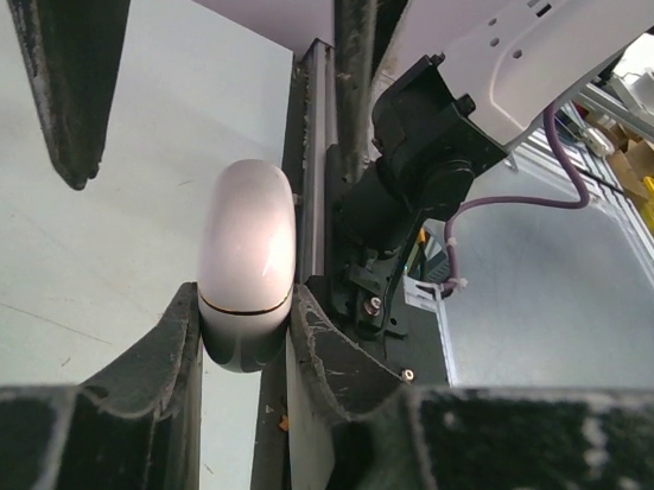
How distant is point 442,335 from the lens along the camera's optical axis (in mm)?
433

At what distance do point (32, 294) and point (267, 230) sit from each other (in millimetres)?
214

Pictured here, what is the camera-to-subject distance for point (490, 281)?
0.525 m

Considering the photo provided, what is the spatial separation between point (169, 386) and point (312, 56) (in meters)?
0.616

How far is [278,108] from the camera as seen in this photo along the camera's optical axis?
516 mm

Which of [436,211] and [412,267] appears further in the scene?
[412,267]

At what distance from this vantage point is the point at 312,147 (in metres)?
0.508

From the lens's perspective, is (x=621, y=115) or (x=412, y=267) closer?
(x=412, y=267)

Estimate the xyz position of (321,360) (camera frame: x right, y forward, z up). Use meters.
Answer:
(-0.001, 0.092, -0.020)

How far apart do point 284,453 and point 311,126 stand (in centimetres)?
34.0

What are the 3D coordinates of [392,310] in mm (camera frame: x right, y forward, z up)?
(48, 404, -50)

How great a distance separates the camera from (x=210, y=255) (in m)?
0.114

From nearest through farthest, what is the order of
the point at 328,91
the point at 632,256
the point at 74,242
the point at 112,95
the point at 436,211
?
the point at 112,95
the point at 74,242
the point at 436,211
the point at 328,91
the point at 632,256

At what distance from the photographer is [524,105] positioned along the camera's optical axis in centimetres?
33.0

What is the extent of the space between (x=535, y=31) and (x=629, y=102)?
1057mm

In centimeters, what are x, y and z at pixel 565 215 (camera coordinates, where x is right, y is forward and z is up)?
(31.4, 72.5, 4.0)

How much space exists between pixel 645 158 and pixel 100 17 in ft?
12.329

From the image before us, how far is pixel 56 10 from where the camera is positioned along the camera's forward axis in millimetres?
102

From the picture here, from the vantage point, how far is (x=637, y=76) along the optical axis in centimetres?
123.9

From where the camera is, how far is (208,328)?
0.381ft

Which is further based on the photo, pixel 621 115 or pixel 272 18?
pixel 621 115

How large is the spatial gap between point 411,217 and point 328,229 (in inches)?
2.72

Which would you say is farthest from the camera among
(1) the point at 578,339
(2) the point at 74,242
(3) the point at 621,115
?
(3) the point at 621,115
